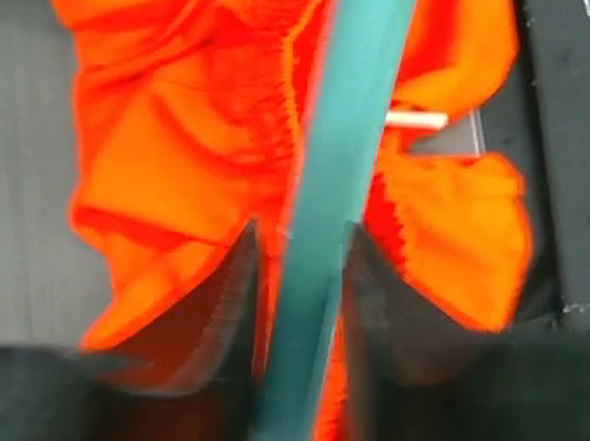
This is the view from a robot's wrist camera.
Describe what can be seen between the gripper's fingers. A long, straight teal bar runs between the fingers, though it isn't clear whether they are gripping it.
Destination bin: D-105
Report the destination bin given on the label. The destination bin is D-105.
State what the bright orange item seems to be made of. It seems to be made of fabric, with gathered folds.
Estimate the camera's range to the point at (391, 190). 24.9cm
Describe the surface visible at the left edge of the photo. A plain dark grey surface
